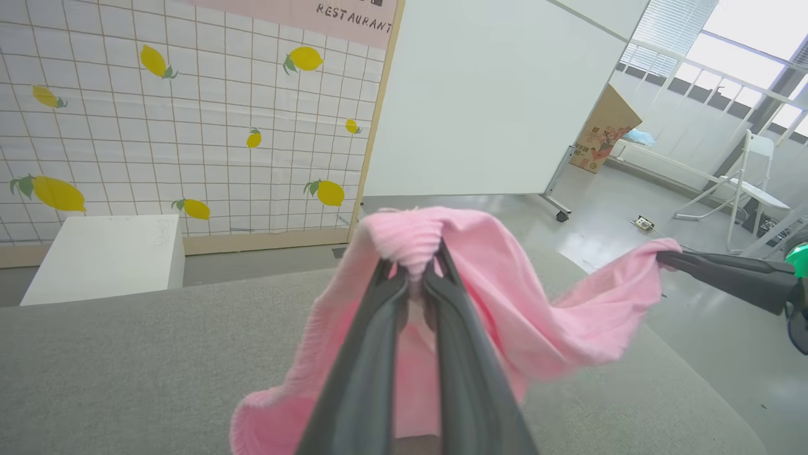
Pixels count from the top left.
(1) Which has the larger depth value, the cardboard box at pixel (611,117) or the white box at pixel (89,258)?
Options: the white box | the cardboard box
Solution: the cardboard box
